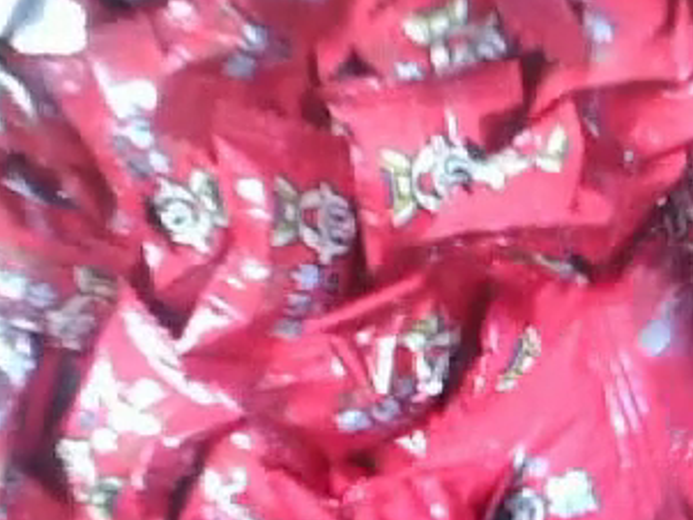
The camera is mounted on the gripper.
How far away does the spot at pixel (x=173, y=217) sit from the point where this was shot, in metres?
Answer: Somewhere near 0.182 metres.
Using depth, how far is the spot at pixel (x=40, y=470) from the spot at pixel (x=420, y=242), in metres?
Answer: roughly 0.077 metres
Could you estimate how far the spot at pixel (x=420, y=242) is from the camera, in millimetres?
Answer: 164 millimetres or so.
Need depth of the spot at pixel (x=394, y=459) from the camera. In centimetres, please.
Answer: I'd estimate 16.9 centimetres.
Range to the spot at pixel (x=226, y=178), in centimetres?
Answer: Somewhere near 17.1 centimetres.
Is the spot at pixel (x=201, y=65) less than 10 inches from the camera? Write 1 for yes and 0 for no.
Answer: 1
